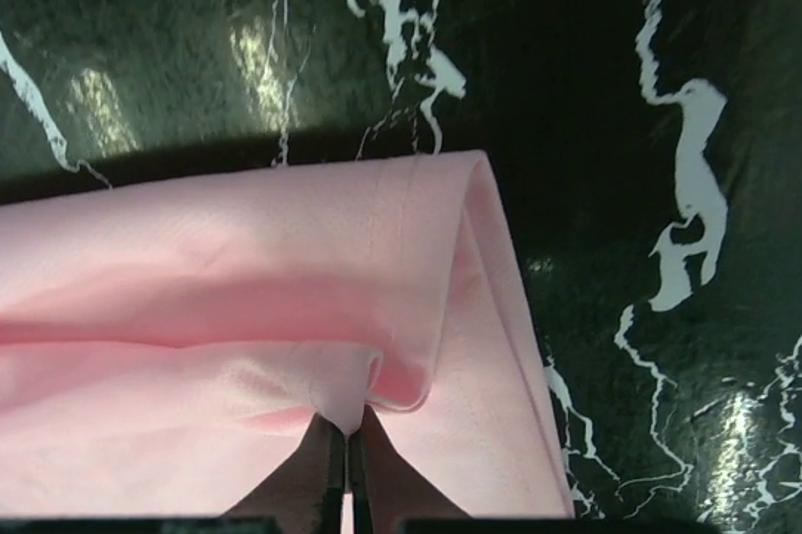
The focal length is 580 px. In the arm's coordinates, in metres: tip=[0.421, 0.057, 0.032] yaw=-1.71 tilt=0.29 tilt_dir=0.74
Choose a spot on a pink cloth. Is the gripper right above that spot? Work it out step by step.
Pink cloth: pixel (123, 349)
Where the gripper would land: (367, 356)
Error right in the image ≈ -0.070 m
Error up in the image ≈ 0.001 m
Image right, in the arm's axes = (cos(yaw), sin(yaw)) = (cos(-1.71), sin(-1.71)) = (-0.139, -0.990)
Image up, in the arm's axes = (-sin(yaw), cos(yaw)) = (0.990, -0.139)
Move = error right × image right + error up × image up = -0.070 × (-0.139, -0.990) + 0.001 × (0.990, -0.139) = (0.011, 0.069) m
Target = tip + move = (0.421, 0.057) + (0.011, 0.069) = (0.432, 0.126) m
Length of the move = √(0.011² + 0.069²) = 0.070 m
Lined up (within 0.02 m)? 0.070 ≥ 0.02, so no
